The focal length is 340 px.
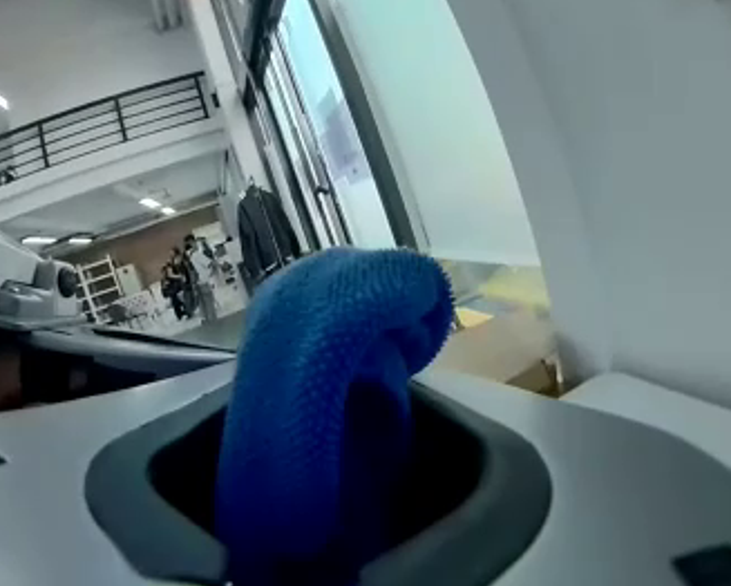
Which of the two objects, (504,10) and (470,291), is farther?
(470,291)

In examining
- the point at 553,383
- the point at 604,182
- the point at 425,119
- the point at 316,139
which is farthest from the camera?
the point at 316,139

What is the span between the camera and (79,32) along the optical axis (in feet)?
9.36

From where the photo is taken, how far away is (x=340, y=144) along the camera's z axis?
1658mm

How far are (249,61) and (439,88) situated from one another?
2189 mm

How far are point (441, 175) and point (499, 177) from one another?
0.28 m

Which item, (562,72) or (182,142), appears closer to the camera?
(562,72)

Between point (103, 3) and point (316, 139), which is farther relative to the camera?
point (103, 3)

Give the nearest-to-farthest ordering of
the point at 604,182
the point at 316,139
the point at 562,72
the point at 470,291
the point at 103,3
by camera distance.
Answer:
the point at 562,72, the point at 604,182, the point at 470,291, the point at 316,139, the point at 103,3

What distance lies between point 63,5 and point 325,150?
5.29 metres

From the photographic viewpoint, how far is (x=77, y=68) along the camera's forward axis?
3.03 metres

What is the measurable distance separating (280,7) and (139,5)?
4.00 meters

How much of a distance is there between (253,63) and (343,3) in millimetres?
1619

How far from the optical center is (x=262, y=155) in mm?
3459

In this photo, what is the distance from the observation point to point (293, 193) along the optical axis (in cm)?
280.2

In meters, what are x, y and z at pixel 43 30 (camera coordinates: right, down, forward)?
(-4.728, -3.480, 2.588)

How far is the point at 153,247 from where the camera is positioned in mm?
5791

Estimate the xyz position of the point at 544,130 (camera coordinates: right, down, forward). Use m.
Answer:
(0.254, -0.208, 0.406)

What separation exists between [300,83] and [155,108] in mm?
3354

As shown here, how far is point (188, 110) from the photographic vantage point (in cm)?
381.0

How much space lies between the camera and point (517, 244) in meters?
1.01

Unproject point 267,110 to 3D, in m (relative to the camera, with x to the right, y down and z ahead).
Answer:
(-0.867, -1.584, 2.591)

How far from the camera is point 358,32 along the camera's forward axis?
44.56 inches
